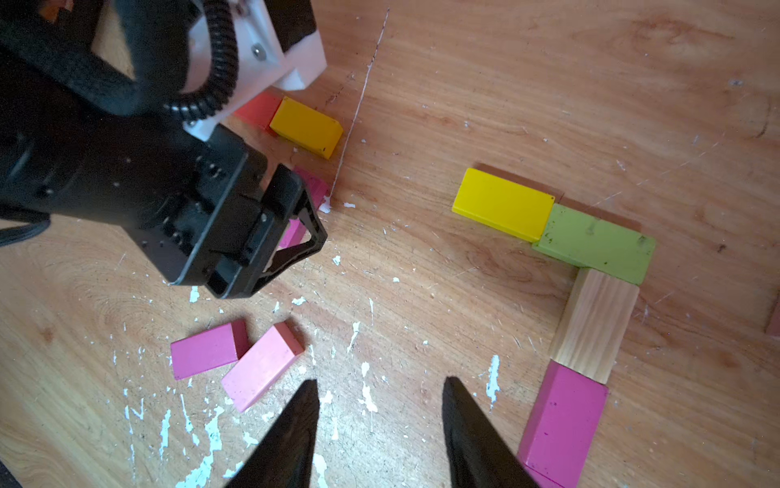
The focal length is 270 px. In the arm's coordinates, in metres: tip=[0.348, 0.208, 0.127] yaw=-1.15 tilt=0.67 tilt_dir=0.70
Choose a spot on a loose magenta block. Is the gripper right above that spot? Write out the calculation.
Loose magenta block: pixel (207, 349)
Where the gripper would land: (415, 341)
Gap right in the image ≈ -0.170 m
Gap up in the image ≈ -0.012 m
Image right, in the arm's axes = (cos(yaw), sin(yaw)) = (cos(-1.15), sin(-1.15)) = (0.408, -0.913)
Image up, in the arm's axes = (-sin(yaw), cos(yaw)) = (0.913, 0.408)
Move = gap right × image right + gap up × image up = -0.170 × (0.408, -0.913) + (-0.012) × (0.913, 0.408) = (-0.080, 0.150) m
Target = tip + move = (0.348, 0.208) + (-0.080, 0.150) = (0.268, 0.358) m
Length of the move = √((-0.080)² + 0.150²) = 0.170 m
Lined up (within 0.02 m)? 0.170 ≥ 0.02, so no
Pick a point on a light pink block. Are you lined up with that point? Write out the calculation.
Light pink block: pixel (262, 364)
Where the gripper would land: (415, 341)
Gap right in the image ≈ -0.119 m
Gap up in the image ≈ -0.021 m
Image right, in the arm's axes = (cos(yaw), sin(yaw)) = (cos(-1.15), sin(-1.15)) = (0.408, -0.913)
Image up, in the arm's axes = (-sin(yaw), cos(yaw)) = (0.913, 0.408)
Move = gap right × image right + gap up × image up = -0.119 × (0.408, -0.913) + (-0.021) × (0.913, 0.408) = (-0.068, 0.100) m
Target = tip + move = (0.348, 0.208) + (-0.068, 0.100) = (0.280, 0.308) m
Length of the move = √((-0.068)² + 0.100²) = 0.121 m
Lined up (within 0.02 m)? 0.121 ≥ 0.02, so no
